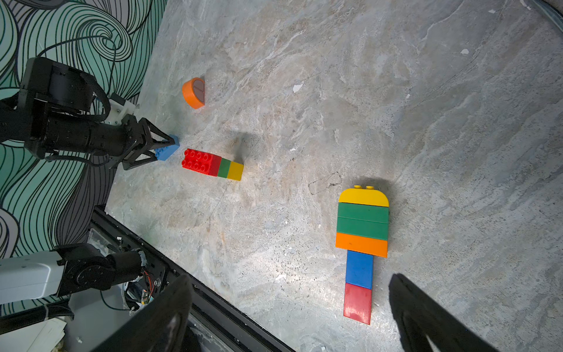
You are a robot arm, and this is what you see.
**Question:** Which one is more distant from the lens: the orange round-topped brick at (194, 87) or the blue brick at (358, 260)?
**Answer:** orange round-topped brick

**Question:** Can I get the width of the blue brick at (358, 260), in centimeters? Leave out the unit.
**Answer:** 3.2

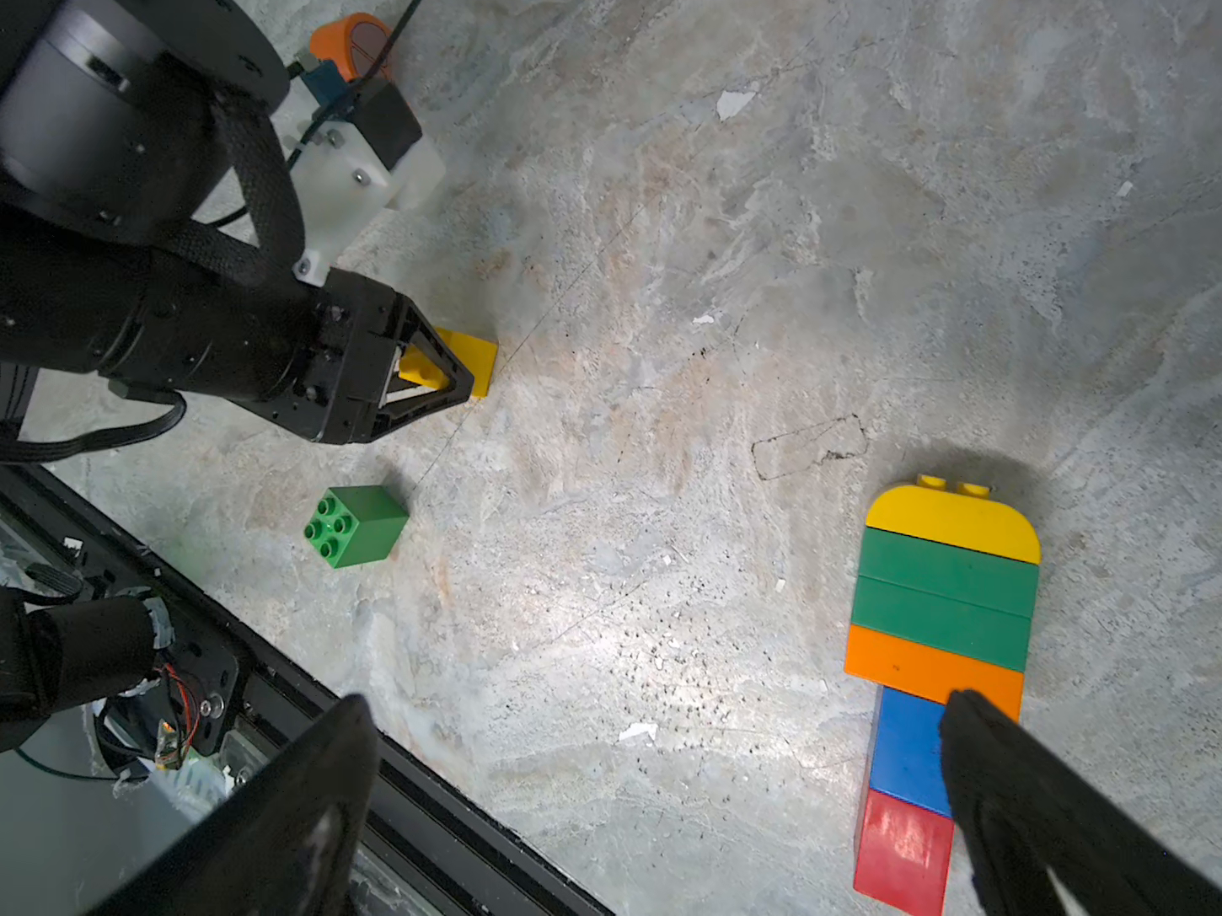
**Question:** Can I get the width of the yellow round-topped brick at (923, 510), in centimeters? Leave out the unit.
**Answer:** 2.5

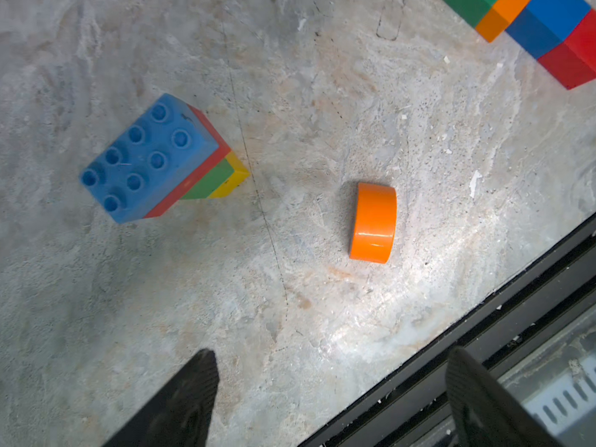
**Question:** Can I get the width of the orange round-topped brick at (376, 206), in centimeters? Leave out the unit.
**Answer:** 3.2

